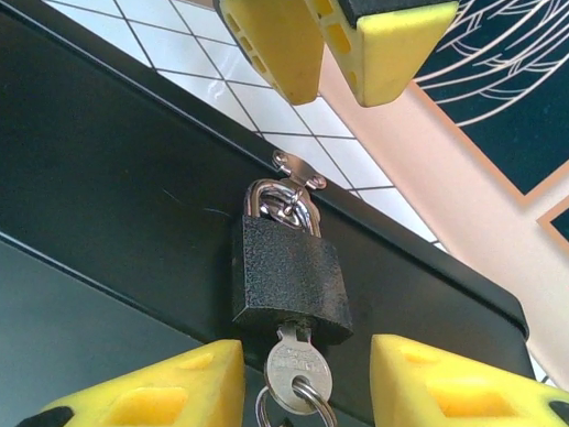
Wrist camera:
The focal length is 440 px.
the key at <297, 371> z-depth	10.0 cm
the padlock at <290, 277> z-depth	11.1 cm
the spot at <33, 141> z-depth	11.2 cm
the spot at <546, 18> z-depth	51.5 cm
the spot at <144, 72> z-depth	15.2 cm
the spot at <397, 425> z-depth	7.0 cm
